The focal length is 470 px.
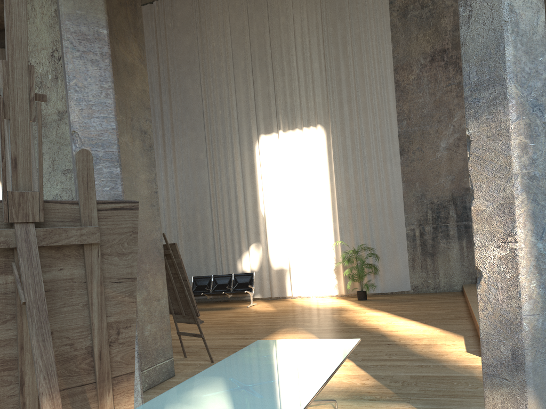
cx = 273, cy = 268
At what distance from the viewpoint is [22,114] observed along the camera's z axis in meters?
1.16

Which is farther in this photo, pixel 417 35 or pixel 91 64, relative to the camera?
pixel 417 35

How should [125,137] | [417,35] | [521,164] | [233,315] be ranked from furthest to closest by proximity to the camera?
[417,35], [233,315], [125,137], [521,164]

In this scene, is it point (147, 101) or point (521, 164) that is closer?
point (521, 164)

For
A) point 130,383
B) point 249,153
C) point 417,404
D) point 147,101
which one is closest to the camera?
point 130,383

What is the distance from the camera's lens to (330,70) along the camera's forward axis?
11761 millimetres

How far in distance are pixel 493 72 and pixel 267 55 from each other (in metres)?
10.8

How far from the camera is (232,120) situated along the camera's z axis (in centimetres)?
1269

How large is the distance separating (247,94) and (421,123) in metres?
4.60

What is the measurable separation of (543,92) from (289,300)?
1010 centimetres

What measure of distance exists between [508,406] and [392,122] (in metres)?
9.82

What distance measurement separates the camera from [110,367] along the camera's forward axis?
148 cm

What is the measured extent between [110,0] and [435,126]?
8.48 meters

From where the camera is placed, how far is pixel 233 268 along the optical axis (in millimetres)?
13039

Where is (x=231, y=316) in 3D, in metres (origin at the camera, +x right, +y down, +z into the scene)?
(-0.91, 1.05, 10.20)

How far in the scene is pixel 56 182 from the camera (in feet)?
14.5

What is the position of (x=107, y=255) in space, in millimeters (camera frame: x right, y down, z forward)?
(-494, -36, 1397)

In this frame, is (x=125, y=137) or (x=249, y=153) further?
(x=249, y=153)

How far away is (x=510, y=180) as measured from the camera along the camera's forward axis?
2.50 meters

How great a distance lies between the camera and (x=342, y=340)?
3.93m

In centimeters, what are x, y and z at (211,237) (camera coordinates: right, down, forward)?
(-172, -86, 1321)

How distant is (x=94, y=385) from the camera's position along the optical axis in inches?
57.8

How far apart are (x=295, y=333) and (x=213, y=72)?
8.56m
